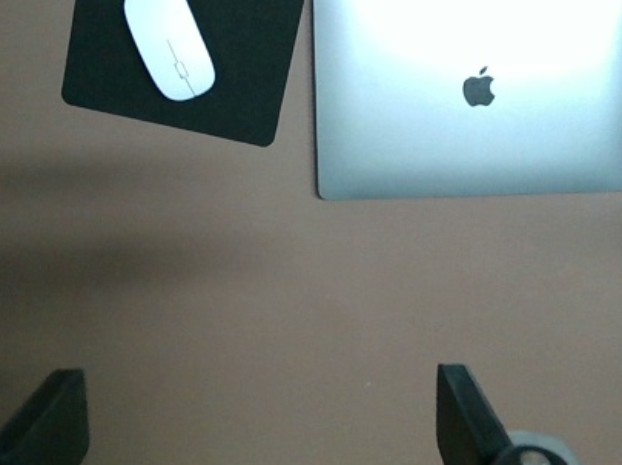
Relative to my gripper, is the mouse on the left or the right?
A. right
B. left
B. left
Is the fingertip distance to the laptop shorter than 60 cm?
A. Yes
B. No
A. Yes
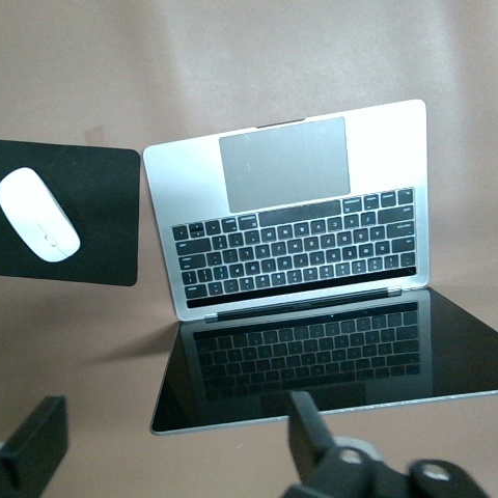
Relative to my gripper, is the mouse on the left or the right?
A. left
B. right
A. left
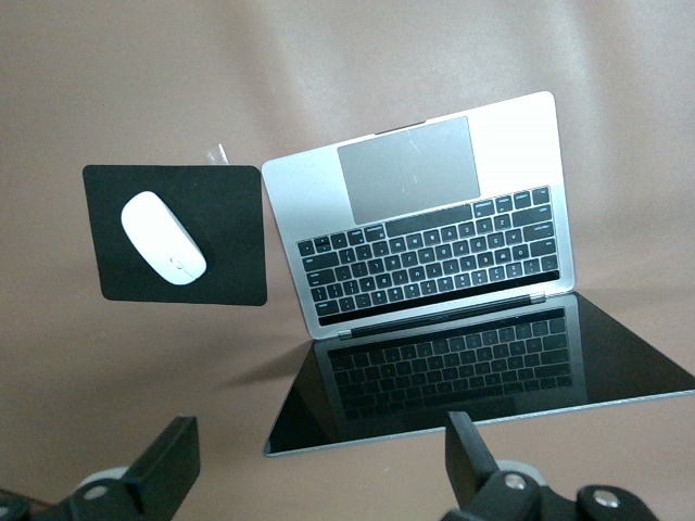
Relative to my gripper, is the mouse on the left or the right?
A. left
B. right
A. left
